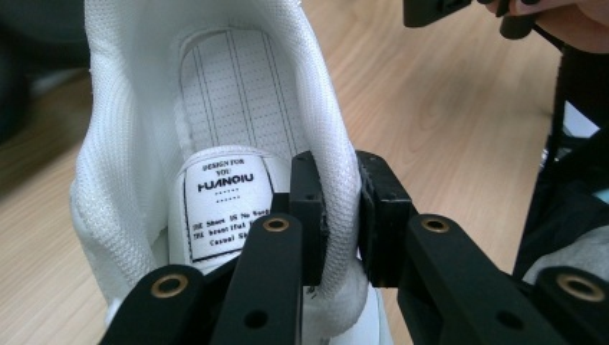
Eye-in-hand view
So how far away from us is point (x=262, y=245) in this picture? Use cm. 6.6 centimeters
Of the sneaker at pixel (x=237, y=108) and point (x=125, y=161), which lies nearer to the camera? Point (x=125, y=161)
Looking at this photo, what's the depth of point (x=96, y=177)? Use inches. 3.4 inches
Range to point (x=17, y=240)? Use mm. 172 millimeters
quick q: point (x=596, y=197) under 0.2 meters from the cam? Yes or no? No
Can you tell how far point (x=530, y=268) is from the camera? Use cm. 26.9 centimeters
